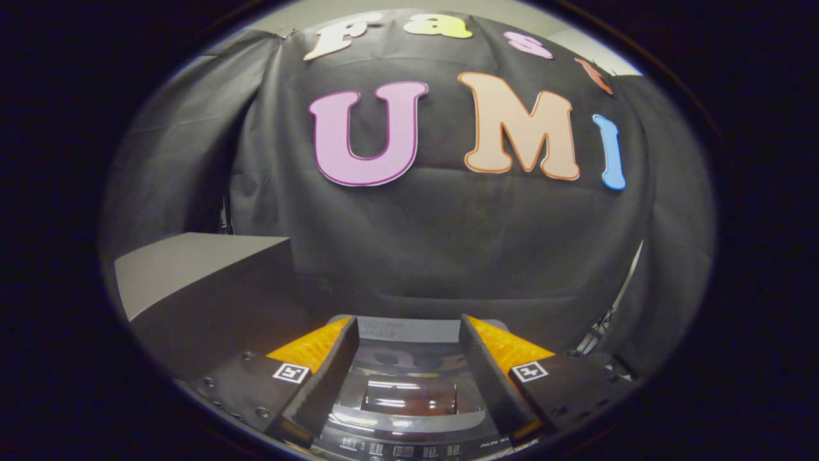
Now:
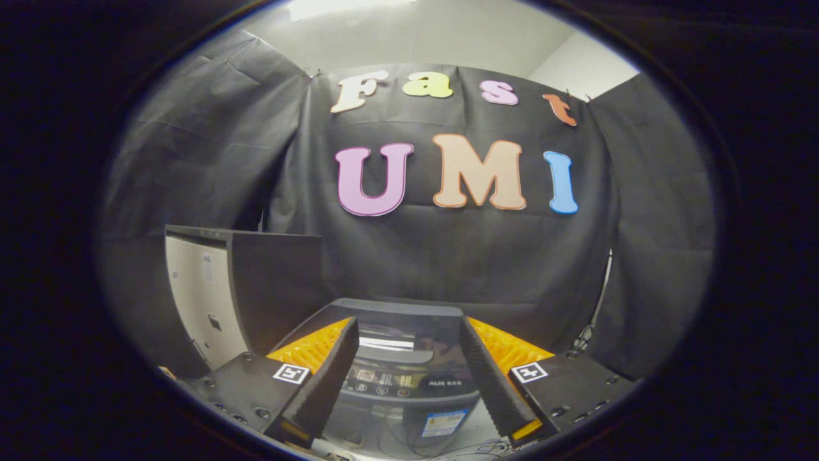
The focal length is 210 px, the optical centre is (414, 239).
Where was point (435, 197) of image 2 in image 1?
[467, 157]
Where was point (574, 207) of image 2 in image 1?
[623, 183]
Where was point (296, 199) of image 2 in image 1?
[261, 172]
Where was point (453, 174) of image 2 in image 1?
[491, 126]
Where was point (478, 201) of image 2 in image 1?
[527, 165]
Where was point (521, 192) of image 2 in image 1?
[575, 158]
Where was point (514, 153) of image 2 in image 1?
[565, 110]
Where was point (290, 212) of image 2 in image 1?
[255, 191]
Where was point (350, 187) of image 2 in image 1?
[333, 146]
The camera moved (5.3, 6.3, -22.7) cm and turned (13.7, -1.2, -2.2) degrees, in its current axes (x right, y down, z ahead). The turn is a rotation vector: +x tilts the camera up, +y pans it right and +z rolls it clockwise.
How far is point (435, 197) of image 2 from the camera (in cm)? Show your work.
Match in image 1: (467, 157)
Lens distortion: too large to triangulate
Estimated depth ≈ 65.7 cm
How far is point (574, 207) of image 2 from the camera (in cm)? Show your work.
Match in image 1: (623, 183)
Lens distortion: too large to triangulate
Estimated depth ≈ 63.4 cm
